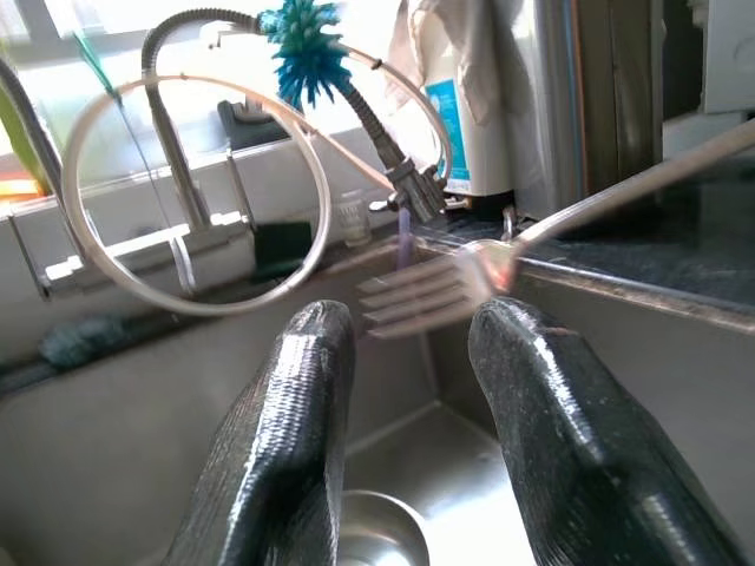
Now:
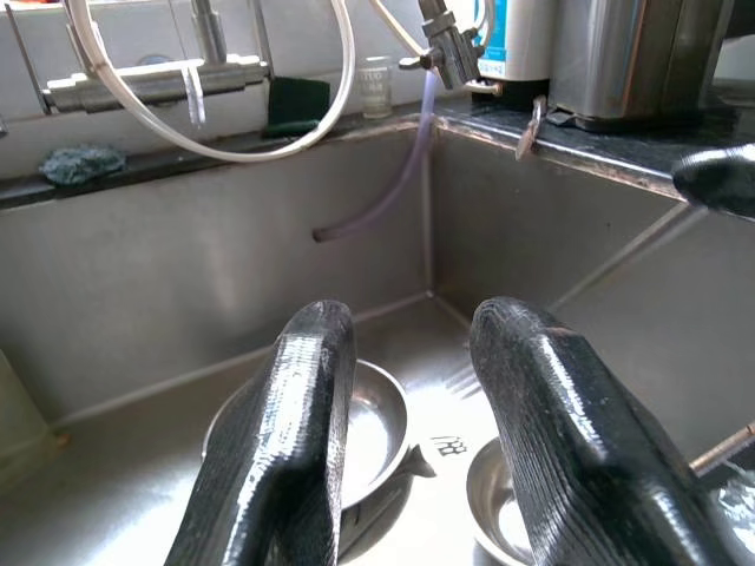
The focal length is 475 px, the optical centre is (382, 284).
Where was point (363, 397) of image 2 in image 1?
[384, 535]
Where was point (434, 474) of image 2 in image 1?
out of view
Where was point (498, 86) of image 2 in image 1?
[467, 201]
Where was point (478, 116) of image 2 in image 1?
[453, 231]
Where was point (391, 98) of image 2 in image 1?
[369, 224]
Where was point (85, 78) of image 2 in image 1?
[80, 264]
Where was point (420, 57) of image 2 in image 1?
[387, 201]
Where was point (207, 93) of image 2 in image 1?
[194, 254]
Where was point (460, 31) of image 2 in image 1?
[421, 172]
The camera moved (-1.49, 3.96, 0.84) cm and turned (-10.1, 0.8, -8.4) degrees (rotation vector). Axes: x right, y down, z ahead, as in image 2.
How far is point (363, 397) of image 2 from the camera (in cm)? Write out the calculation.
In image 1: (384, 535)
Lens distortion: small
With the camera's turn undone = (384, 535) rotated by (10.1, -0.8, 8.4) degrees = (349, 434)
Parallax in y = 434 - 397 = 37 px
Pixels from centre = 434 - 284 = 150 px
Depth = (focal length × move down - pixels from centre × move ahead) / parallax = (475 × 3.96 - 150 × 0.84) / 37 = (1881 - 126) / 37 = 1755 / 37 = 47.4 cm
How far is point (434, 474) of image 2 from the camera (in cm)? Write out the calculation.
In image 1: out of view, so can't triangulate
Depth ≈ 40.2 cm
